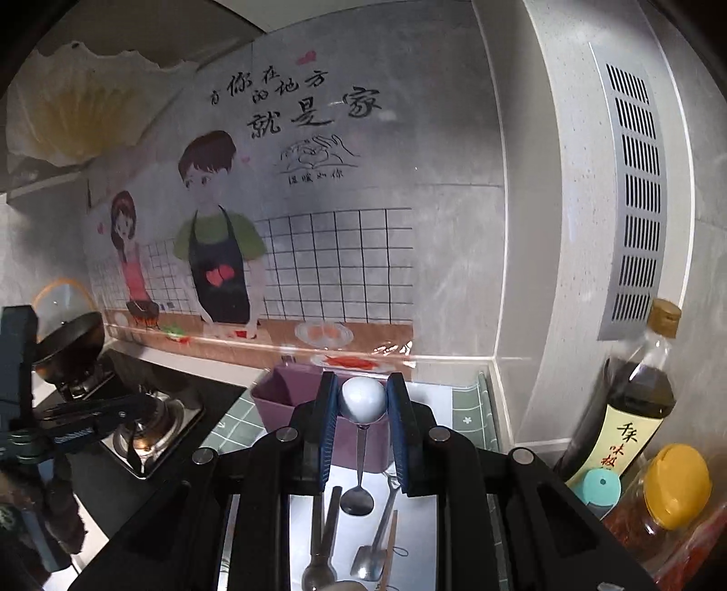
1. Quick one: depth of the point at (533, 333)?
26.3 centimetres
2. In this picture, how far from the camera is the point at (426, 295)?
44.1 centimetres
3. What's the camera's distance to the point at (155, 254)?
56.1 centimetres
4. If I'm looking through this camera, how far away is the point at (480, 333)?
44.2 centimetres
